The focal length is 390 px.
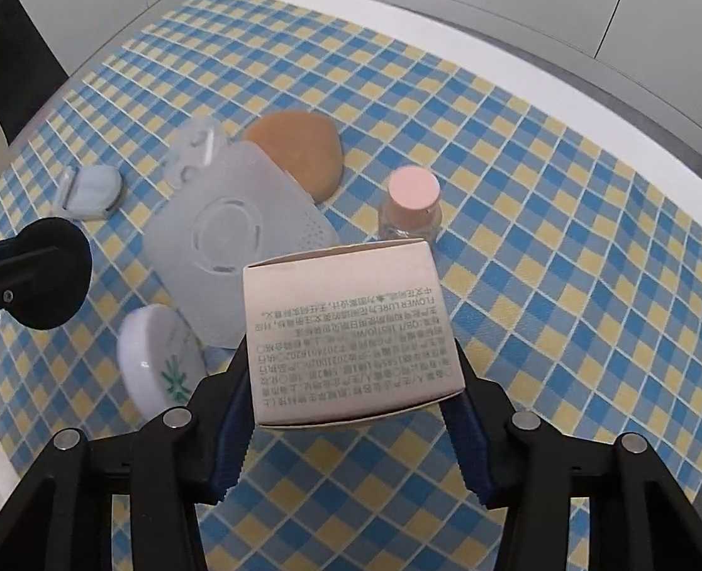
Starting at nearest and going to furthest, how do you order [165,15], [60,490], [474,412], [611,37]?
1. [60,490]
2. [474,412]
3. [165,15]
4. [611,37]

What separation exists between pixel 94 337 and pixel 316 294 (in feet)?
0.57

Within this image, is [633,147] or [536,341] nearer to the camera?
[536,341]

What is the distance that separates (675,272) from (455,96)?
0.628ft

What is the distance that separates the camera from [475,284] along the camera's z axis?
0.19 m

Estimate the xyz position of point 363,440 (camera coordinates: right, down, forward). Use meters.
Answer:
(0.006, 0.072, 0.171)

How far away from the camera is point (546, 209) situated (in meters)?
0.20

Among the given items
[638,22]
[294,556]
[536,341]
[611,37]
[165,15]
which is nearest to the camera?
[294,556]

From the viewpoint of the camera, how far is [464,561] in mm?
146

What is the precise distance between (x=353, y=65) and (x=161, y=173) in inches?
6.14

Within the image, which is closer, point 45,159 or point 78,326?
point 78,326

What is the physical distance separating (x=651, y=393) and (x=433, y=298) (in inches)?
6.75

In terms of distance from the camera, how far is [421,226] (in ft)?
0.50

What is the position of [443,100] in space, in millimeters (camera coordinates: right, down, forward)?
(63, -122, 233)

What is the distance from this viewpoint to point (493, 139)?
0.22m

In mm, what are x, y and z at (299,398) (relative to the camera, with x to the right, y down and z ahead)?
(-12, 26, 87)

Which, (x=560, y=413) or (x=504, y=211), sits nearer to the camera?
(x=560, y=413)

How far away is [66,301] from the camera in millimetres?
147

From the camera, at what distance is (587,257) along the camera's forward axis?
191 mm

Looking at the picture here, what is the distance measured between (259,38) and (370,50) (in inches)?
3.84

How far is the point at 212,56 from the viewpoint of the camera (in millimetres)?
265

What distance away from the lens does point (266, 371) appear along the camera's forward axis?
9.0 centimetres

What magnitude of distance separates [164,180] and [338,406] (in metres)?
0.20
